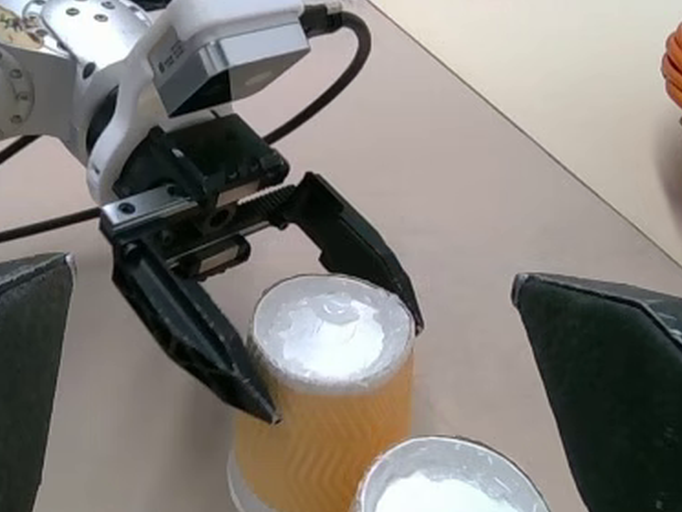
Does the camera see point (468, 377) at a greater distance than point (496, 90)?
Nope
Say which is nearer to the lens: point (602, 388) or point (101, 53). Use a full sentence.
From the camera's viewpoint, the closer of point (602, 388) and point (101, 53) is point (602, 388).
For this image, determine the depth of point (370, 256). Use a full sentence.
The distance from the camera to point (370, 256) comes out to 11.2 inches.
